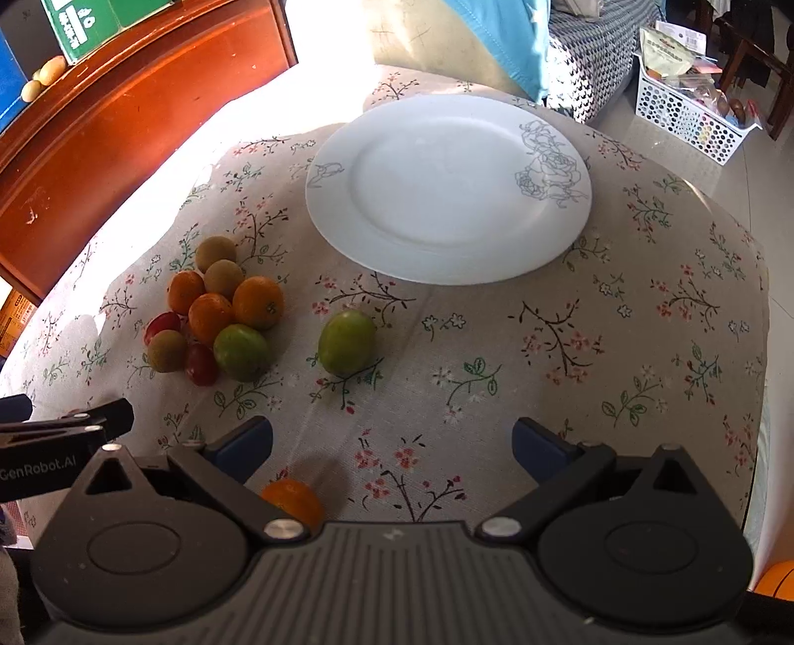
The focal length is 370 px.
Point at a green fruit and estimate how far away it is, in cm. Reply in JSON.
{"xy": [346, 348], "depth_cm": 18.0}
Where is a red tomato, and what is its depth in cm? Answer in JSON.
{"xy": [166, 321], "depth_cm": 20.8}
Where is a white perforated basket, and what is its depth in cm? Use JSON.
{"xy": [660, 103], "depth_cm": 70.7}
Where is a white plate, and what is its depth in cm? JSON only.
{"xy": [428, 189], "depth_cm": 24.2}
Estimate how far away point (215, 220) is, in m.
0.266
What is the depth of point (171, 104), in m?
0.297
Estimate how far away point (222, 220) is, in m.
0.265
